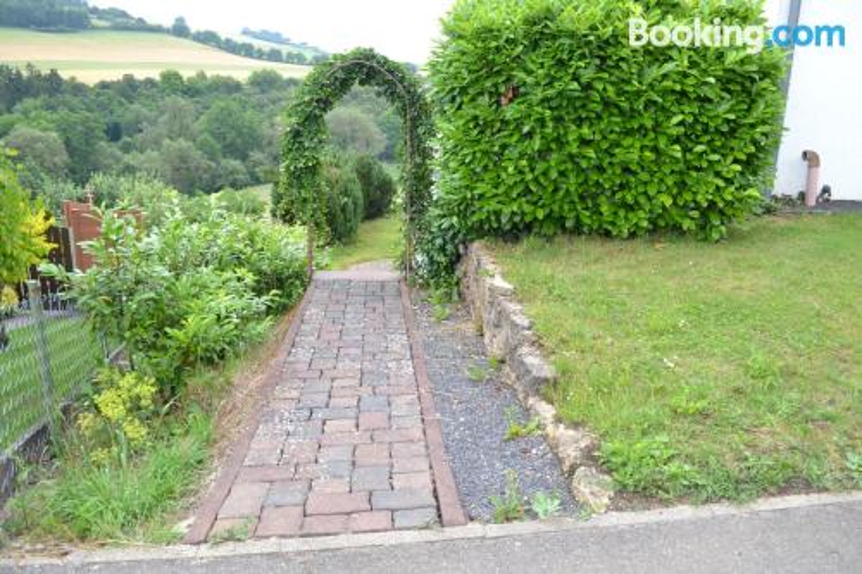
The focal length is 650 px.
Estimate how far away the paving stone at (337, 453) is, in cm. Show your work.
Edges: (317, 454), (353, 452)
Real span ≈ 19.5 cm
Span in pixels = √((353 - 317)² + (454 - 452)²) = 36 px
Depth = focal length · real span / span in pixels = 650 · 19.5 / 36 = 352.1 cm
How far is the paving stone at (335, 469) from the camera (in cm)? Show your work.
Edges: (318, 469), (352, 469)
Real span ≈ 18.1 cm
Span in pixels = 352 - 318 = 34 px
Depth = focal length · real span / span in pixels = 650 · 18.1 / 34 = 346.0 cm
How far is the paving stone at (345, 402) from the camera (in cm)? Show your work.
Edges: (328, 403), (357, 402)
Real span ≈ 18.9 cm
Span in pixels = √((357 - 328)² + (403 - 402)²) = 29 px
Depth = focal length · real span / span in pixels = 650 · 18.9 / 29 = 423.6 cm
